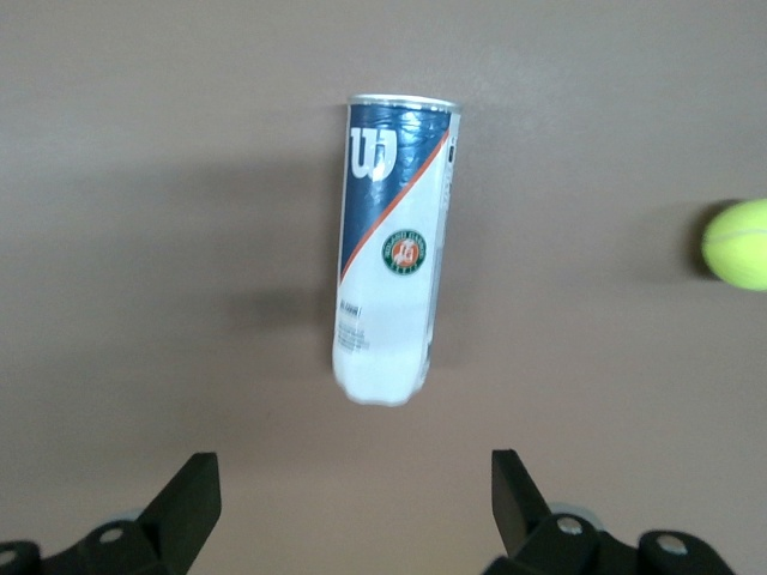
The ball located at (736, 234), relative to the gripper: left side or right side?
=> Right.
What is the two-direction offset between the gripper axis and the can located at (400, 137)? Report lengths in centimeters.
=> Right by 2.1 centimeters and up by 13.6 centimeters.
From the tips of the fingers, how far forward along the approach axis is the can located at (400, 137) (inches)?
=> 5.0 inches.
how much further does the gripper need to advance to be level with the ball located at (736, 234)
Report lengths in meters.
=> 0.172 meters.
